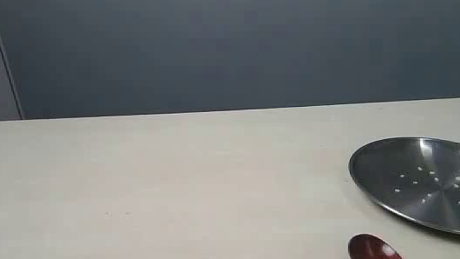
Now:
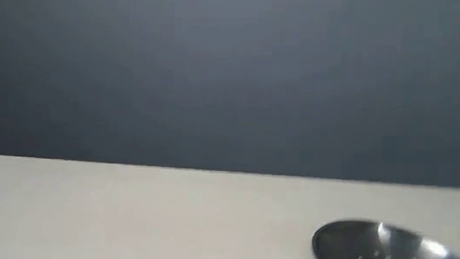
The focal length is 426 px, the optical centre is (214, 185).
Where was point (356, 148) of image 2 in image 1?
[387, 68]
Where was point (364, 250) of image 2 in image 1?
[406, 167]
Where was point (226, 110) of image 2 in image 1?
[245, 47]
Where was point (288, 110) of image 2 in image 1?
[310, 37]
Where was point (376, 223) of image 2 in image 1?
[416, 140]
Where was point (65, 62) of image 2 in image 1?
[74, 18]
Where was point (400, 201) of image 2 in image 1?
[440, 114]
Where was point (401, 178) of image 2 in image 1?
[438, 95]
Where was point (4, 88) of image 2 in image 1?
[19, 55]
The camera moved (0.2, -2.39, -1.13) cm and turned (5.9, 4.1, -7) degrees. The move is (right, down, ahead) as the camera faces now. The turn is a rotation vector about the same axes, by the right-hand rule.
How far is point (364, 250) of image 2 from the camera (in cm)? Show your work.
In image 1: (406, 167)
Lens distortion: small
Corrected for the turn = (406, 167) rotated by (-5.9, -4.1, 7) degrees = (369, 232)
Parallax in y = 232 - 250 = -18 px
Pixels from centre = 232 - 185 = 47 px
Depth = (focal length * move down - pixels from centre * move ahead) / parallax = (426 * (-2.39) - 47 * (-1.13)) / (-18) = (-1018.14 - (-53.11)) / (-18) = -965.03 / (-18) = 53.6 cm
